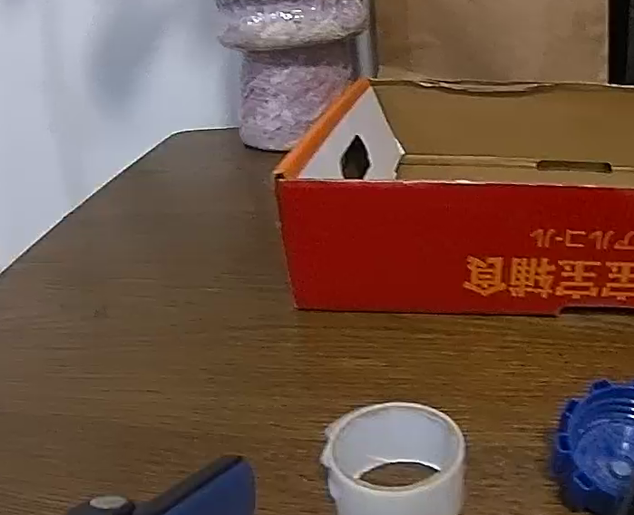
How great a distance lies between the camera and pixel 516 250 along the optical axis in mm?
295

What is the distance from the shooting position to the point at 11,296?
399mm

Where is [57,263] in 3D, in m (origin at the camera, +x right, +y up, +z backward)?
(-0.176, -0.002, -0.432)

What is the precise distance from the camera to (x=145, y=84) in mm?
715

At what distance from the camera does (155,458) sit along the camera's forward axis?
0.837 feet

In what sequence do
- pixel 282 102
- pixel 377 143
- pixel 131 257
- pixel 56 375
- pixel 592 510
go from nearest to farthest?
pixel 592 510 < pixel 56 375 < pixel 131 257 < pixel 377 143 < pixel 282 102

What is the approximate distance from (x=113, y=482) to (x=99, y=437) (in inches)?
1.19

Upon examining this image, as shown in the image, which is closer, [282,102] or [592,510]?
[592,510]

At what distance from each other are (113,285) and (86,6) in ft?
1.439

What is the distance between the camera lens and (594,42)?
509mm

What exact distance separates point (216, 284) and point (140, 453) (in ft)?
0.445

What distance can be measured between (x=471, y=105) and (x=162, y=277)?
0.853 ft

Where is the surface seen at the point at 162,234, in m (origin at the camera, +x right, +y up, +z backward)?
(-0.105, 0.016, -0.452)

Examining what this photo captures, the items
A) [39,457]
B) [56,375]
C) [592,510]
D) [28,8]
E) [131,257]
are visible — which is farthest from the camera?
[28,8]

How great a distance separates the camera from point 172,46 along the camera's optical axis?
0.688 meters

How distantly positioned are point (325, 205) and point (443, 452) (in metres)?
0.132

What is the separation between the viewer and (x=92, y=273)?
0.413 metres

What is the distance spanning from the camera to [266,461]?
0.810ft

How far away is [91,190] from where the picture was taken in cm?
79.3

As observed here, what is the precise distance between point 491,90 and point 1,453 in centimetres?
40.3

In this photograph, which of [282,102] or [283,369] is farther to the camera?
[282,102]

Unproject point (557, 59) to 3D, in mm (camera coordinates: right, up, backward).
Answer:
(193, 168, -520)

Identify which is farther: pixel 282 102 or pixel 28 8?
pixel 28 8
